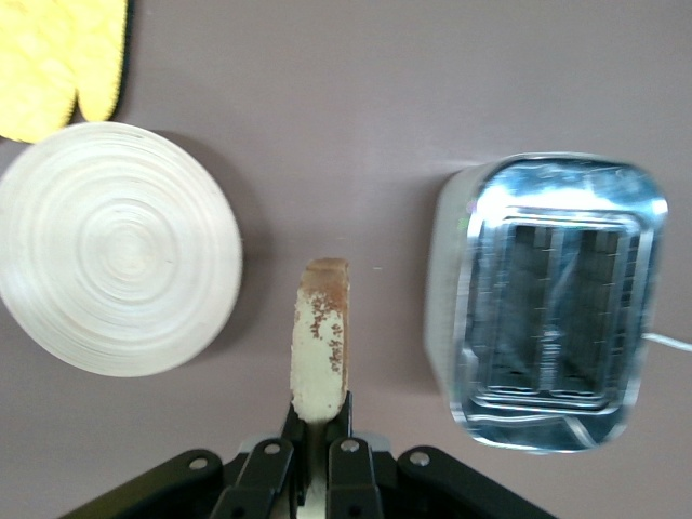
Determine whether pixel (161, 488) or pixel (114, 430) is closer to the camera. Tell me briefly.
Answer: In the depth comparison of pixel (161, 488) and pixel (114, 430), the closer one is pixel (161, 488).
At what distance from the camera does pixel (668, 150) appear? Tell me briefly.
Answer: The distance between the lens and pixel (668, 150) is 19.0 inches.
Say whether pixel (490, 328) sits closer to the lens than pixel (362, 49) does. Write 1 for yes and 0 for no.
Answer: 1
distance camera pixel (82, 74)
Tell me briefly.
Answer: The camera is separated from pixel (82, 74) by 19.0 inches.
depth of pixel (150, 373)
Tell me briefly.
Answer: Seen from the camera, pixel (150, 373) lies at a depth of 20.4 inches.
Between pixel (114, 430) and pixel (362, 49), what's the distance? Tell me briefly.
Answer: The distance from pixel (114, 430) to pixel (362, 49) is 23.3 inches.
